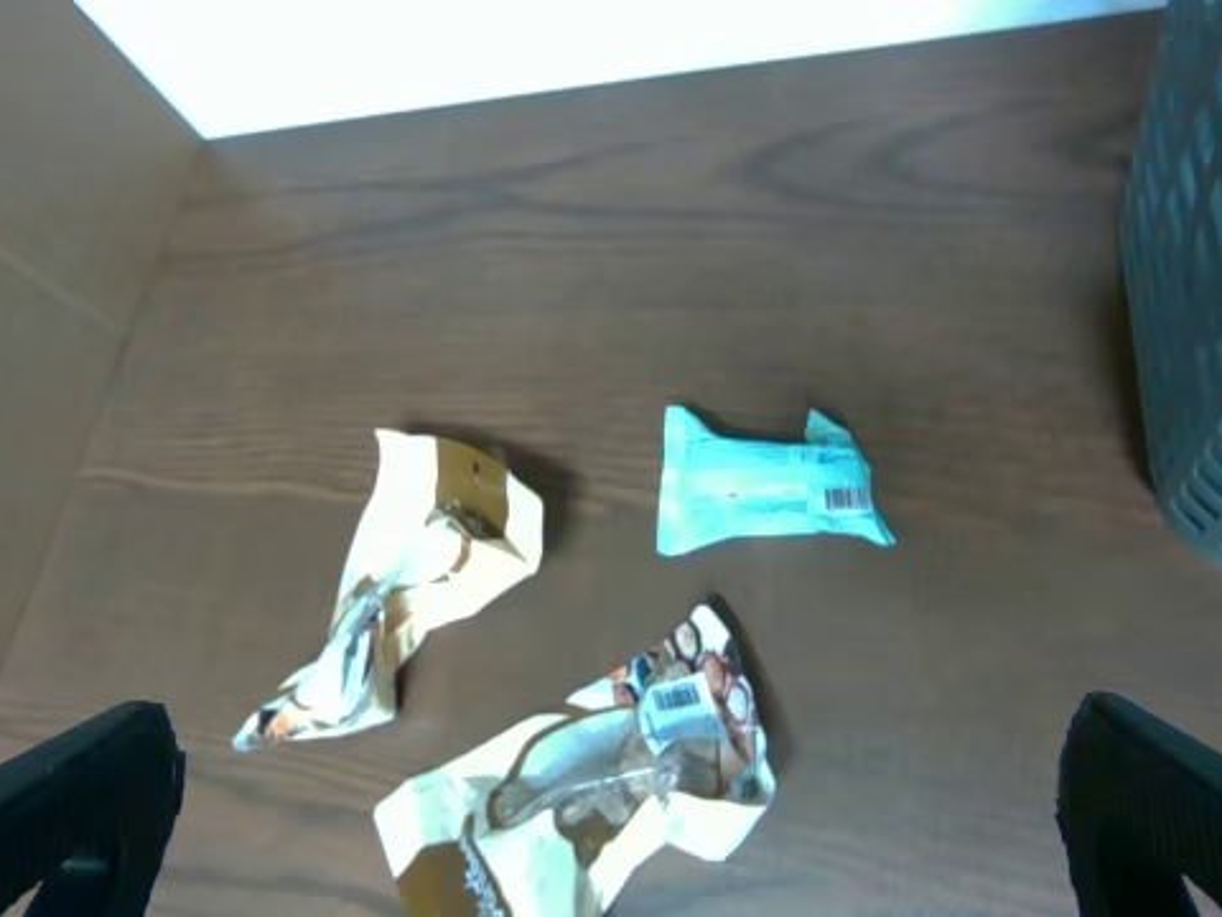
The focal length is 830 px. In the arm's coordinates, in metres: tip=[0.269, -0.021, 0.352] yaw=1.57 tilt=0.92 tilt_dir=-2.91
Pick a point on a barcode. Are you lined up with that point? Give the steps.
Barcode: at (849, 497)
Spot straight below the gripper: (777, 814)
Offset right in the image: about 0.053 m
Offset up in the image: about 0.150 m
Image right, in the arm's axes = (cos(yaw), sin(yaw)) = (cos(1.57), sin(1.57)) = (0.001, 1.000)
Image up, in the arm's axes = (-sin(yaw), cos(yaw)) = (-1.000, 0.001)
Move = offset right * image right + offset up * image up = 0.053 * (0.001, 1.000) + 0.150 * (-1.000, 0.001) = (-0.150, 0.053) m
New position = tip + move = (0.269, -0.021) + (-0.150, 0.053) = (0.119, 0.032) m
Length of the move = sqrt((-0.150)^2 + 0.053^2) = 0.159 m
Lined up (within 0.02 m)? 0.159 >= 0.02, so no
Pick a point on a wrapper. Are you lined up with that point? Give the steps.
Wrapper: at (446, 538)
Spot straight below the gripper: (777, 814)
Offset right in the image: about -0.168 m
Offset up in the image: about 0.146 m
Image right, in the arm's axes = (cos(yaw), sin(yaw)) = (cos(1.57), sin(1.57)) = (0.001, 1.000)
Image up, in the arm's axes = (-sin(yaw), cos(yaw)) = (-1.000, 0.001)
Move = offset right * image right + offset up * image up = -0.168 * (0.001, 1.000) + 0.146 * (-1.000, 0.001) = (-0.146, -0.168) m
New position = tip + move = (0.269, -0.021) + (-0.146, -0.168) = (0.123, -0.189) m
Length of the move = sqrt((-0.146)^2 + (-0.168)^2) = 0.223 m
Lined up (within 0.02 m)? 0.223 >= 0.02, so no
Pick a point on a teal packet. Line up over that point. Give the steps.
Teal packet: at (747, 487)
Spot straight below the gripper: (777, 814)
Offset right in the image: about 0.002 m
Offset up in the image: about 0.160 m
Image right, in the arm's axes = (cos(yaw), sin(yaw)) = (cos(1.57), sin(1.57)) = (0.001, 1.000)
Image up, in the arm's axes = (-sin(yaw), cos(yaw)) = (-1.000, 0.001)
Move = offset right * image right + offset up * image up = 0.002 * (0.001, 1.000) + 0.160 * (-1.000, 0.001) = (-0.160, 0.002) m
New position = tip + move = (0.269, -0.021) + (-0.160, 0.002) = (0.109, -0.019) m
Length of the move = sqrt((-0.160)^2 + 0.002^2) = 0.160 m
Lined up before the move (within 0.02 m)? 0.160 >= 0.02, so no
